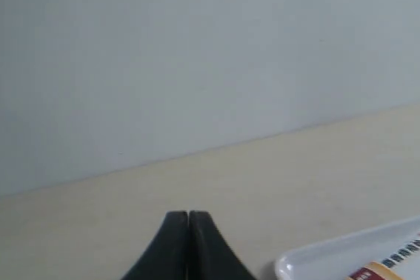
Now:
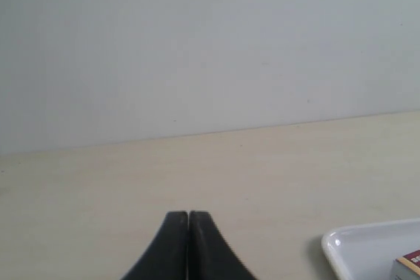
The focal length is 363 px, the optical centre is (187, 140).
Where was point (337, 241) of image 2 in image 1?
[288, 265]
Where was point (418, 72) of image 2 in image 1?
[346, 85]
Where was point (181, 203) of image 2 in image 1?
[134, 243]
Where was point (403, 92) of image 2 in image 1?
[336, 105]
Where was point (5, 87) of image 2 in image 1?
out of view
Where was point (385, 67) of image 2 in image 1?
[316, 84]
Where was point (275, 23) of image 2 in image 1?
[209, 51]
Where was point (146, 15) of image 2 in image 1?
[79, 52]
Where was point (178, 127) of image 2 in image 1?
[126, 161]
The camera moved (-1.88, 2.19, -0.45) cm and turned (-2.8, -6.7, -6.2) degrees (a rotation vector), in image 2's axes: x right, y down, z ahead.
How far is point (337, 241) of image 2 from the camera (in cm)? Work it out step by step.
Match in image 1: (288, 265)
Lens distortion: small
Without the rotation = (288, 265) rotated by (2.8, 6.7, 6.2) degrees = (320, 262)
Disparity in y = 262 - 241 = 21 px
Pixels from centre = 262 - 140 = 122 px
Depth = (focal length * move down - pixels from centre * move ahead) / disparity = (363 * 2.19 - 122 * (-0.45)) / 21 = (794.97 - (-54.9)) / 21 = 849.87 / 21 = 40.5 cm
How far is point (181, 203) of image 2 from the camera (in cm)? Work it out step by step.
Match in image 1: (134, 243)
Lens distortion: small
Without the rotation = (134, 243) rotated by (2.8, 6.7, 6.2) degrees = (168, 219)
Disparity in y = 219 - 203 = 16 px
Pixels from centre = 219 - 140 = 79 px
Depth = (focal length * move down - pixels from centre * move ahead) / disparity = (363 * 2.19 - 79 * (-0.45)) / 16 = (794.97 - (-35.55)) / 16 = 830.52 / 16 = 51.9 cm
